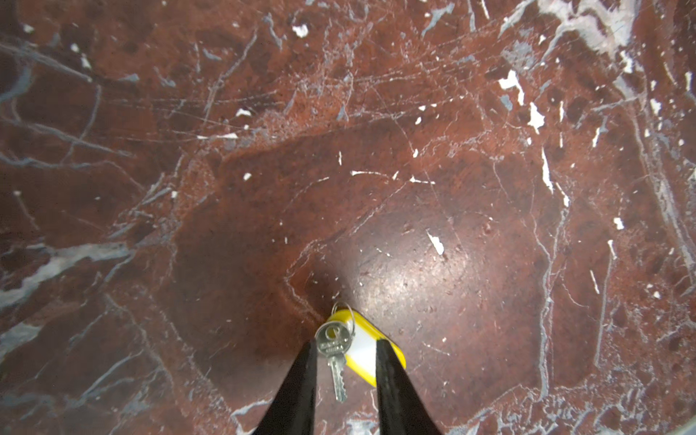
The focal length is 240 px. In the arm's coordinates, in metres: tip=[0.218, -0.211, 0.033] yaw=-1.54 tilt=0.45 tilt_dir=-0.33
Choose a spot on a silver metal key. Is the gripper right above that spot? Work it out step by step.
Silver metal key: pixel (334, 339)
Spot straight below the gripper: (338, 335)
Error right in the image ~ -0.001 m
Error up in the image ~ -0.002 m
Image right, in the arm's axes = (cos(yaw), sin(yaw)) = (cos(-1.54), sin(-1.54)) = (0.031, -1.000)
Image up, in the arm's axes = (-sin(yaw), cos(yaw)) = (1.000, 0.031)
Move = error right * image right + error up * image up = -0.001 * (0.031, -1.000) + (-0.002) * (1.000, 0.031) = (-0.002, 0.001) m
Target = tip + move = (0.218, -0.211) + (-0.002, 0.001) = (0.216, -0.210) m
Distance to move = sqrt((-0.002)**2 + 0.001**2) = 0.002 m
Lined up (within 0.02 m)? 0.002 < 0.02, so yes
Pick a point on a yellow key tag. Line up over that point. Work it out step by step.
Yellow key tag: pixel (361, 355)
Spot straight below the gripper: (338, 335)
Error right in the image ~ 0.012 m
Error up in the image ~ -0.011 m
Image right, in the arm's axes = (cos(yaw), sin(yaw)) = (cos(-1.54), sin(-1.54)) = (0.031, -1.000)
Image up, in the arm's axes = (-sin(yaw), cos(yaw)) = (1.000, 0.031)
Move = error right * image right + error up * image up = 0.012 * (0.031, -1.000) + (-0.011) * (1.000, 0.031) = (-0.011, -0.012) m
Target = tip + move = (0.218, -0.211) + (-0.011, -0.012) = (0.207, -0.223) m
Distance to move = sqrt((-0.011)**2 + (-0.012)**2) = 0.016 m
Lined up already (within 0.02 m)? 0.016 < 0.02, so yes
